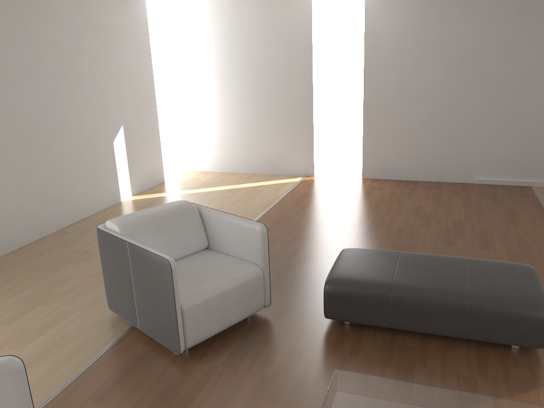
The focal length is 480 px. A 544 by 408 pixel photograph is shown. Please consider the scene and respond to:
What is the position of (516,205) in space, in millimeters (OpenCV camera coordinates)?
(2746, 19, 5413)

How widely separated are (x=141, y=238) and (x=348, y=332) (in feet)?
4.84

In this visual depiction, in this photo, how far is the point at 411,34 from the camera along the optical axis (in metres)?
6.13

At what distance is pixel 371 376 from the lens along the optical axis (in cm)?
218

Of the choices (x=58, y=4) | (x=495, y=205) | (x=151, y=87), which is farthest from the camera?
(x=151, y=87)

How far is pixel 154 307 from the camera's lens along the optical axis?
2864 mm

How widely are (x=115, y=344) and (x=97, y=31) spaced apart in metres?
3.99

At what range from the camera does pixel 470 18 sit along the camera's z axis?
5.86 metres

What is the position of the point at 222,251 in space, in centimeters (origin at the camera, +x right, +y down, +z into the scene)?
(-35, 34, 346)

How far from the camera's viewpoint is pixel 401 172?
667cm

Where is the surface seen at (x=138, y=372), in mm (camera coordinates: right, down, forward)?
(-765, 964, 2761)

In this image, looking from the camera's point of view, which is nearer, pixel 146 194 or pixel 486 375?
pixel 486 375

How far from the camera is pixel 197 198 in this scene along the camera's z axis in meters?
6.22

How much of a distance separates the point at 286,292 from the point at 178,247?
888mm

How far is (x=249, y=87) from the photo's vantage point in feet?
23.1

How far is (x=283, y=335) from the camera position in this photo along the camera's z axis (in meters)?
3.07

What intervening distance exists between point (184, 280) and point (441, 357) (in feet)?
5.23

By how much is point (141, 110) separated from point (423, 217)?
12.8 feet

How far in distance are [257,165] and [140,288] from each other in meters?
4.59

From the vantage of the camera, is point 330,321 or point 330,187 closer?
point 330,321

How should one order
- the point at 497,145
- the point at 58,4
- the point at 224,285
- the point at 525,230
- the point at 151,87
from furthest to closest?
the point at 151,87 > the point at 497,145 > the point at 58,4 > the point at 525,230 > the point at 224,285

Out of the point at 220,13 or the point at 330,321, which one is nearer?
the point at 330,321

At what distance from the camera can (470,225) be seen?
485 cm
